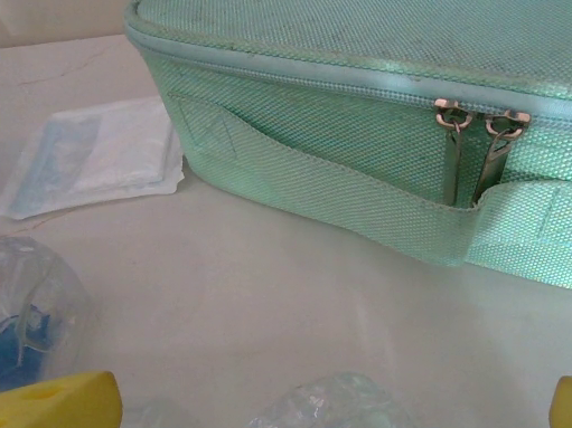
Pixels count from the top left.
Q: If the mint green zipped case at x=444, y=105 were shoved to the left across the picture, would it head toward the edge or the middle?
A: The middle
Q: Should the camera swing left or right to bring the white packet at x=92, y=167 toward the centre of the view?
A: Left
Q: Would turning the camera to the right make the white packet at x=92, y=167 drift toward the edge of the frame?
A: Yes
